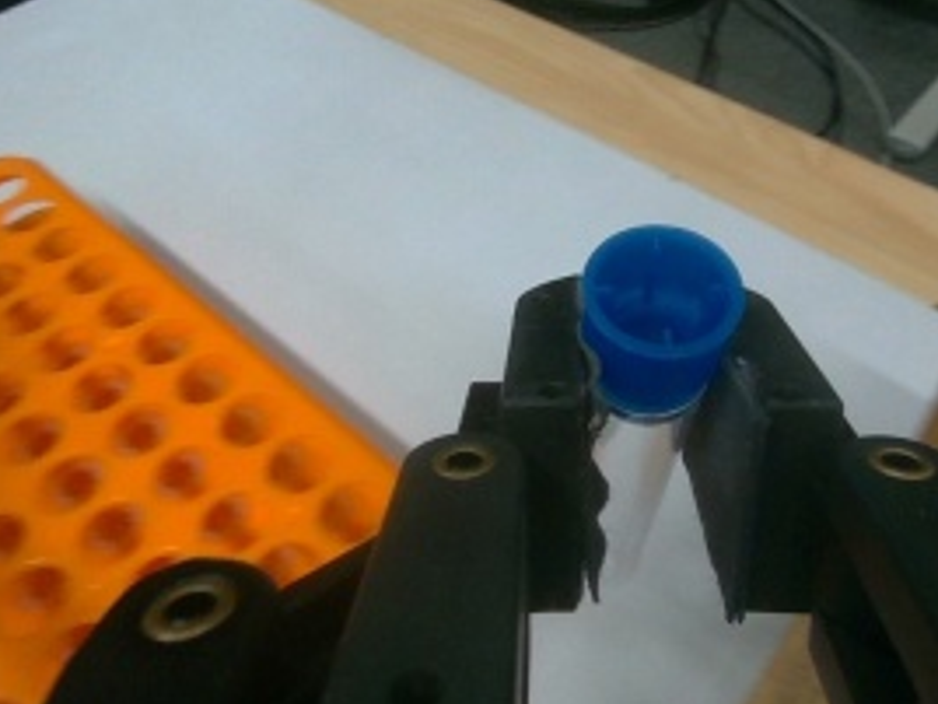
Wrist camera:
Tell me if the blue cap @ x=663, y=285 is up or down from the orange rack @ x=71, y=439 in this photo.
Up.

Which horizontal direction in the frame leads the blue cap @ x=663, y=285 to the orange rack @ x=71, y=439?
Left.

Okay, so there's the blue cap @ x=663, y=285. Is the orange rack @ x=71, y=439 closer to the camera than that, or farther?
Farther.

